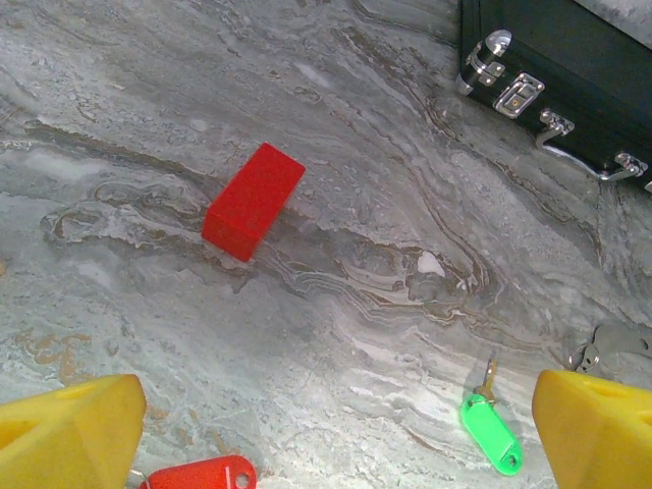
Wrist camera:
Which of the red block near (240, 216) or the red key near (225, 473) sits with a smaller gap to the image's lower border?
Answer:
the red key
Which direction, right or left, do you sweep the red key near (225, 473) to get it closer to the gripper, as the camera sees it?
Answer:
right
